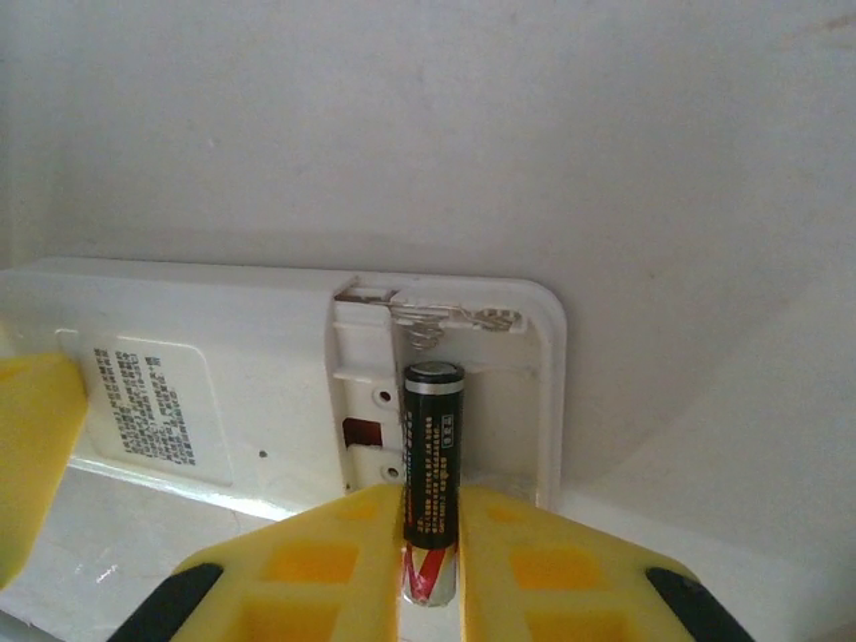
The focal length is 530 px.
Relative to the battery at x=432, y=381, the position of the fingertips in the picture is lower.
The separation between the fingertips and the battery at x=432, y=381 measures 2.7 cm.
